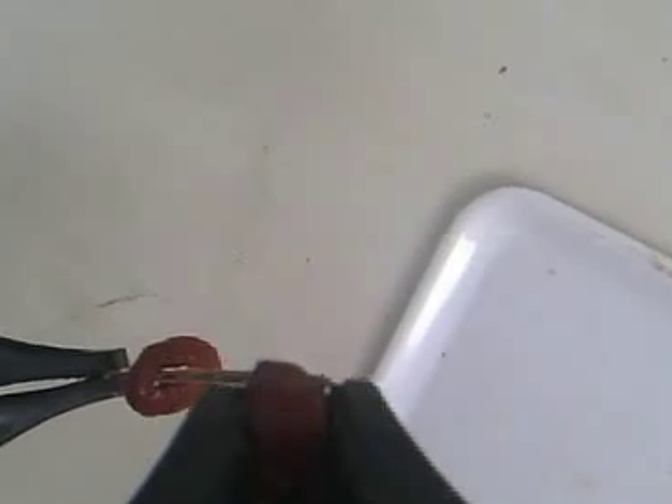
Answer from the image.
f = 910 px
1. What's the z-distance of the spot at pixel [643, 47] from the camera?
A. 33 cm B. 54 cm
A. 33 cm
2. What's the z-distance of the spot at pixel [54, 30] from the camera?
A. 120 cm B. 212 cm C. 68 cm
C. 68 cm
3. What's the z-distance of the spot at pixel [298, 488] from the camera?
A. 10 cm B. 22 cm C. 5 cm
A. 10 cm
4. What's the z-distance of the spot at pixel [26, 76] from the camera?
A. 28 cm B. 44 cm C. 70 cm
C. 70 cm
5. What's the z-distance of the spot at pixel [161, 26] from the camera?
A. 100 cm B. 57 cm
B. 57 cm
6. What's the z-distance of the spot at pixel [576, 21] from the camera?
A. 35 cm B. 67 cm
A. 35 cm
